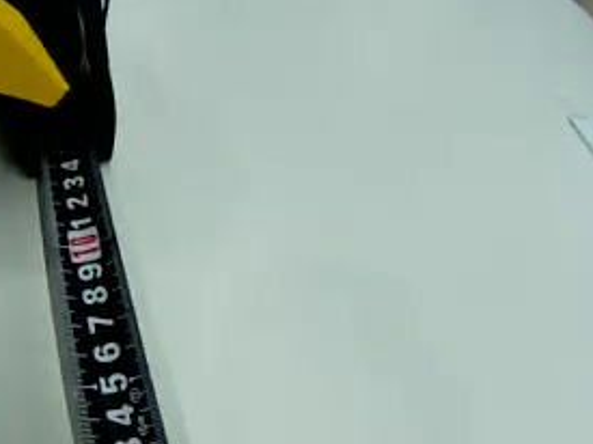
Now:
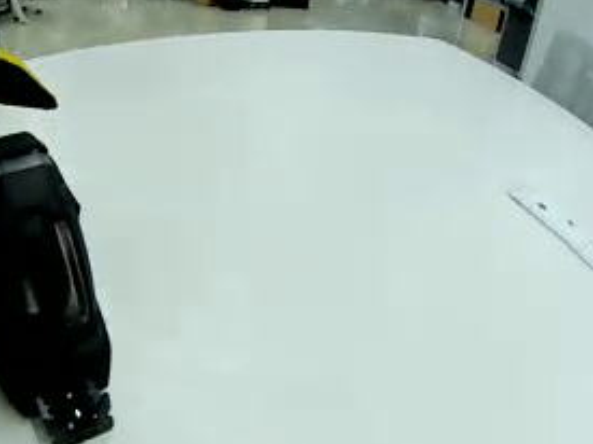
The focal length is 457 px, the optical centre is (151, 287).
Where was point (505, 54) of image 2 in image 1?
out of view
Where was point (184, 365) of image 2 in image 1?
[187, 168]
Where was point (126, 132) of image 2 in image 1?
out of view
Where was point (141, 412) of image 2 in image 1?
[134, 200]
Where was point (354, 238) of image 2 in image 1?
[393, 103]
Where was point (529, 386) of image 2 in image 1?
[539, 299]
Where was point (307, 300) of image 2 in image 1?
[326, 140]
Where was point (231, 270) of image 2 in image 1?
[258, 99]
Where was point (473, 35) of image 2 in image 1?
out of view
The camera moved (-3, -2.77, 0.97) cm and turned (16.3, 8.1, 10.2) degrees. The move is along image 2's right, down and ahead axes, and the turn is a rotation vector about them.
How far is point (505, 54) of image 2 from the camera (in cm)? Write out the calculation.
Same point in image 1: out of view, so can't triangulate
Estimated depth ≈ 343.1 cm
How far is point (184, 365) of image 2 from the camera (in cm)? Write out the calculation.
Same point in image 1: (187, 168)
Lens distortion: small
Corrected for the turn = (187, 168) rotated by (-16.3, -8.1, -10.2) degrees = (112, 301)
Parallax in x = 112 − 184 = -72 px
Pixels from centre = 112 − 151 = -39 px
Depth = (focal length × move right − pixels from centre × move ahead) / parallax = (457 × (-3) − (-39) × 0.97) / (-72) = (-1371 − (-37.83)) / (-72) = -1333.17 / (-72) = 18.5 cm
